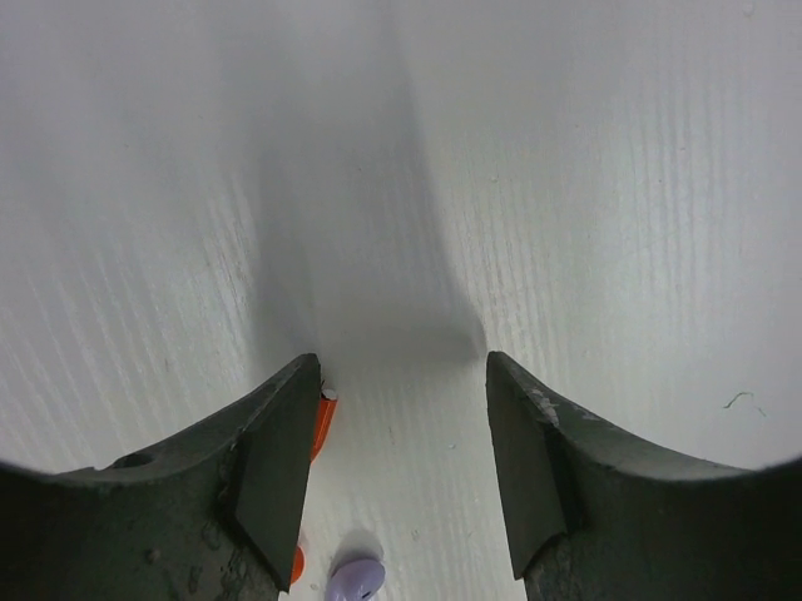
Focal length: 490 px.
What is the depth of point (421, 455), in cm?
16.3
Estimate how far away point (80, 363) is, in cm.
14.0
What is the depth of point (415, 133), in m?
0.13
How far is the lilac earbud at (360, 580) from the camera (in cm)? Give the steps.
Actual size: about 1.9 cm
Edges: (330, 580), (384, 580)
Apparent size = 384 - 330 = 54 px
Distance from the camera = focal length * actual size / apparent size = 490 * 1.9 / 54 = 17.2 cm
